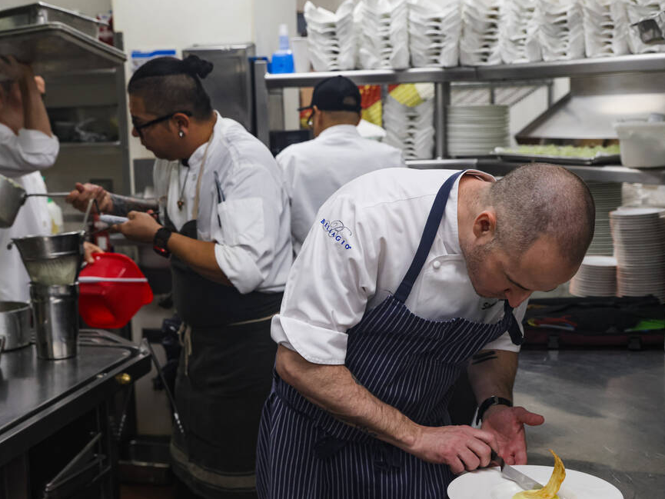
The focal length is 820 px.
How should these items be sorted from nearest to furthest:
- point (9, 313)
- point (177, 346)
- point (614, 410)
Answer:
point (614, 410) < point (9, 313) < point (177, 346)

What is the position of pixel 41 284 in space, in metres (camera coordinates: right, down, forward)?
(-0.84, 0.10, 2.35)

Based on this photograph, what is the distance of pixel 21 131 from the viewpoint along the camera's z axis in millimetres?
3230

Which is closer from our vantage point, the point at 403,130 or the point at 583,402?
the point at 583,402

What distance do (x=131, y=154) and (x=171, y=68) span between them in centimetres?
186

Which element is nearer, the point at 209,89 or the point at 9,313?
the point at 9,313

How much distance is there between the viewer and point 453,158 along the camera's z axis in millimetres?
3935

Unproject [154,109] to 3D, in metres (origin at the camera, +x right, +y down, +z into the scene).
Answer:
(-0.55, -0.43, 2.51)

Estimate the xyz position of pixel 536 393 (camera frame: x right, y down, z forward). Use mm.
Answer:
(552, 389, 2251)

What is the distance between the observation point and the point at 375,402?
153cm

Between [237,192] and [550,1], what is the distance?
1.81m

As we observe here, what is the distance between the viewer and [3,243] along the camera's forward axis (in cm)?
332

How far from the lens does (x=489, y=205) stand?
1430 millimetres

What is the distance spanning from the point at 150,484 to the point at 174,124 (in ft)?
7.53

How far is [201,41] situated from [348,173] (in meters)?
1.30

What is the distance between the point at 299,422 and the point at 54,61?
1.80 meters

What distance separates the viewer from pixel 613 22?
329 centimetres

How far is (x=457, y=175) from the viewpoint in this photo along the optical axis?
5.18 feet

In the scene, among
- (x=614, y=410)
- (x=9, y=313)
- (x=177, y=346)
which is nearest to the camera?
(x=614, y=410)

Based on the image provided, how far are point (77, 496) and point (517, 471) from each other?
128cm

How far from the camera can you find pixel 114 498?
7.95 ft

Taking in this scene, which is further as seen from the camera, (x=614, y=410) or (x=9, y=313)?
(x=9, y=313)

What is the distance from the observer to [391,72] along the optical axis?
3860mm
